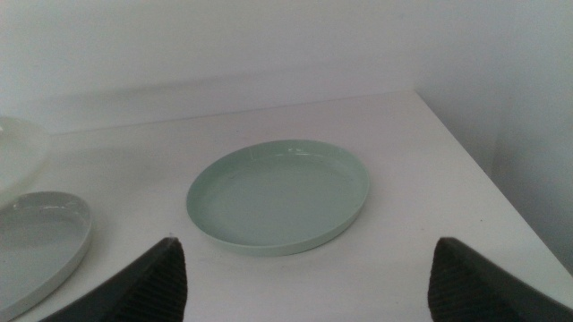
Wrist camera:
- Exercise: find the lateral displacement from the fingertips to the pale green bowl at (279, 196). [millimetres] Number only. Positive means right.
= -15
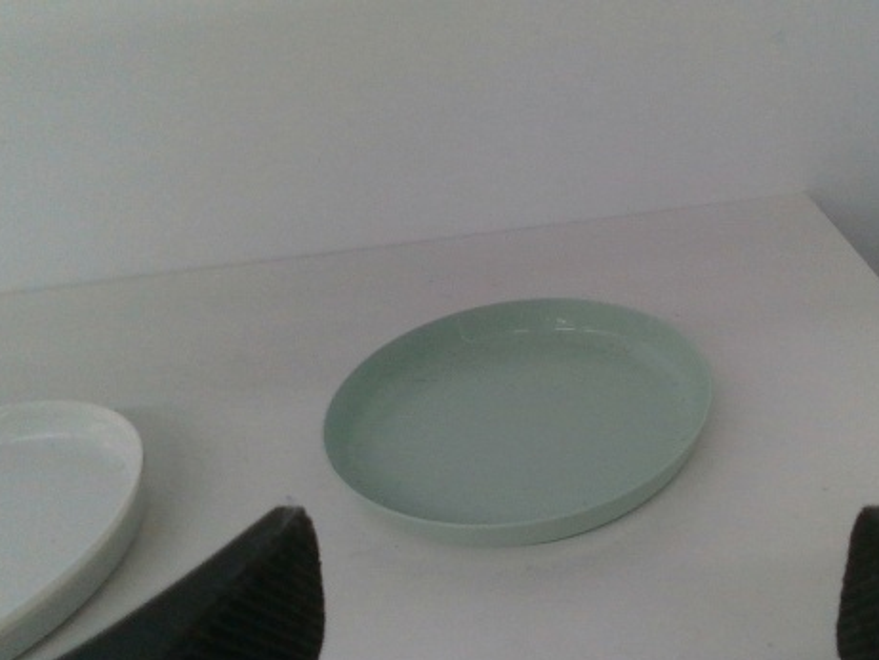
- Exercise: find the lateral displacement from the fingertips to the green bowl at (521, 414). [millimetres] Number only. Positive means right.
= -15
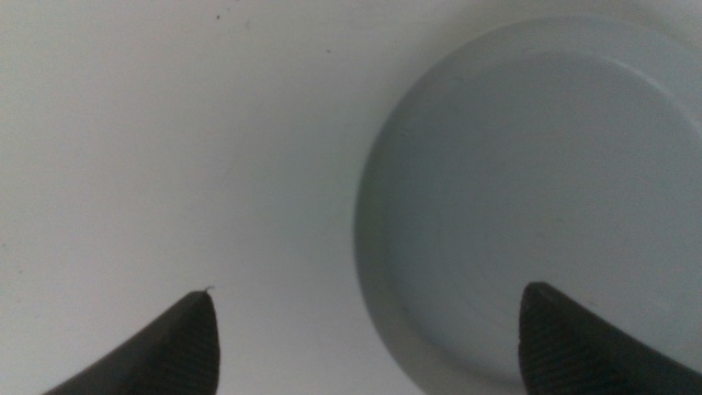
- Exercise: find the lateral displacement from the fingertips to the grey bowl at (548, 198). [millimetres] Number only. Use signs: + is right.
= 88
